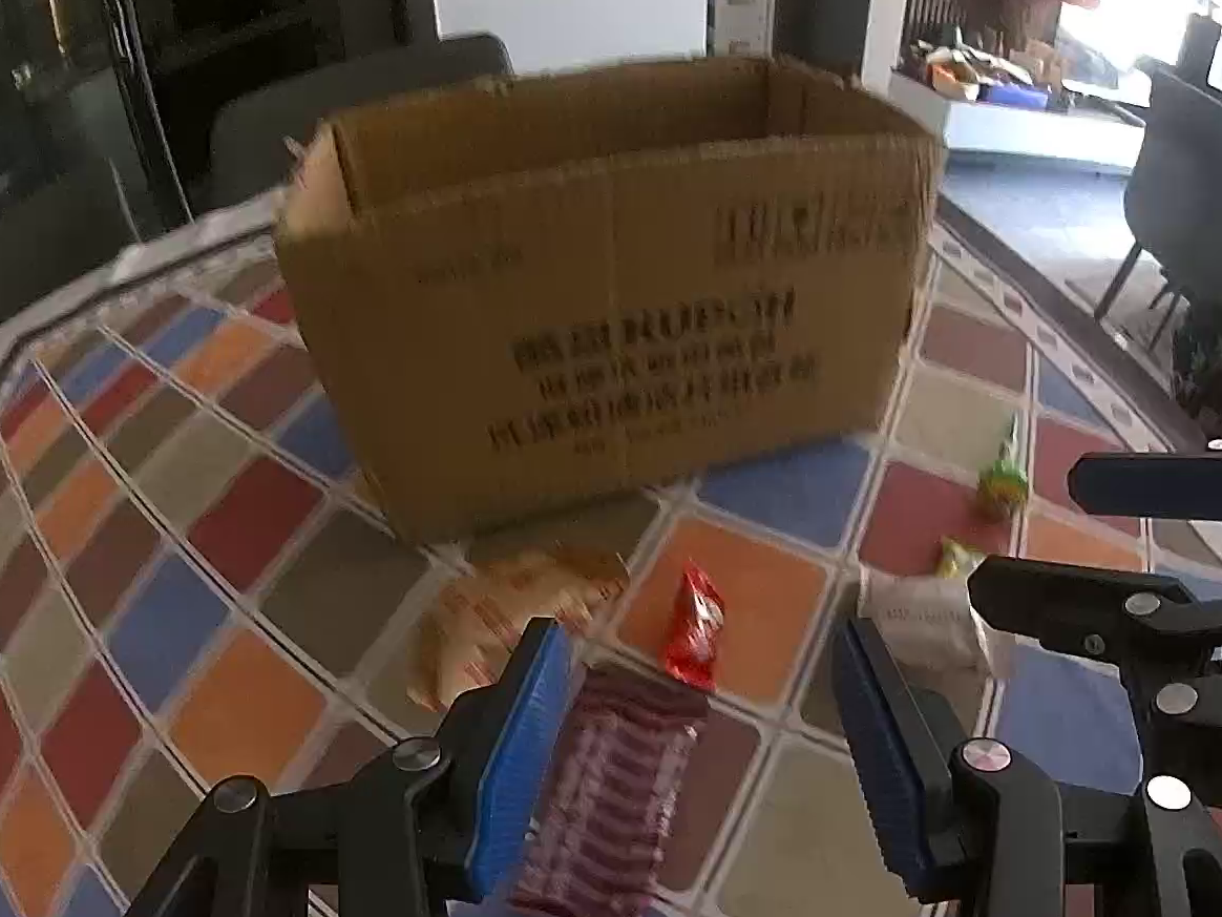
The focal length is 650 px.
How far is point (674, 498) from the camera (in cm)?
28.0
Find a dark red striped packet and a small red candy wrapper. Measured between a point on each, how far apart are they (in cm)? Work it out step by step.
Dark red striped packet: at (629, 733), depth ≈ 20.5 cm
Small red candy wrapper: at (698, 609), depth ≈ 22.3 cm
Difference in the image plane ≈ 4.6 cm
Depth difference = 22.3 − 20.5 = 1.8 cm
Distance = √(difference in the image plane² + depth difference²) = √(4.6² + 1.8²) = 4.9 cm
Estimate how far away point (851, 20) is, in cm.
236.3
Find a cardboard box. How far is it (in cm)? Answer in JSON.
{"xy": [570, 287], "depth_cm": 19.1}
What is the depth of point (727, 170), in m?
0.178
